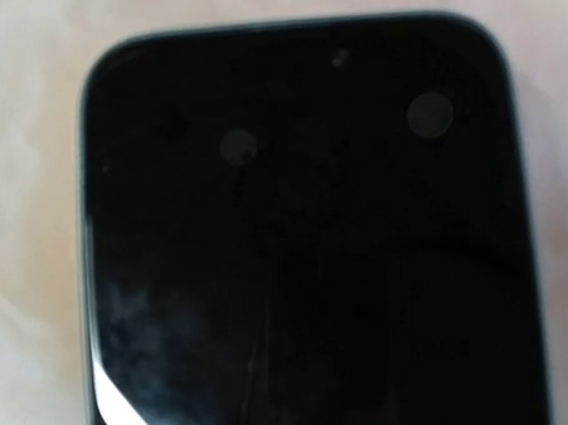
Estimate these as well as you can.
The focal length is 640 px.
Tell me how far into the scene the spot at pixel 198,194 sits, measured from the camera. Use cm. 9.9 cm
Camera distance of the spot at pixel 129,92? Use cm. 10.2 cm
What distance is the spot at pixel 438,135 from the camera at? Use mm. 97 mm
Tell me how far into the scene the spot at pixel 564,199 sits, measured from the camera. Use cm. 13.4 cm
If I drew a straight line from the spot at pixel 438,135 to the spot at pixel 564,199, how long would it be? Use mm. 53 mm
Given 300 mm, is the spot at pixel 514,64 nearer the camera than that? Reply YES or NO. YES
